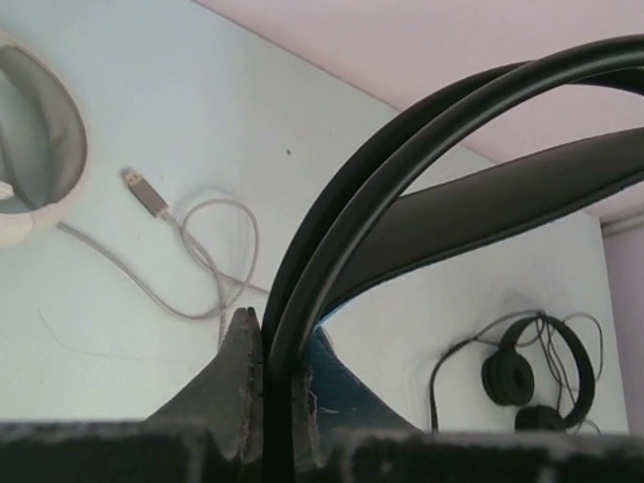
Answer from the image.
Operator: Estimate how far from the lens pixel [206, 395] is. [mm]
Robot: 87 mm.
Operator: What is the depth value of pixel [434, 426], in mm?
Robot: 664 mm.
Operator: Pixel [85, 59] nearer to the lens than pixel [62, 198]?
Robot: No.
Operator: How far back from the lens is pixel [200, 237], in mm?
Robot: 551 mm.
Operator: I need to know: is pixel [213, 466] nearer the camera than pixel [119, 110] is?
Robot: Yes.
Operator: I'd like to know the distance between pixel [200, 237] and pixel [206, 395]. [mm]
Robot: 475 mm.
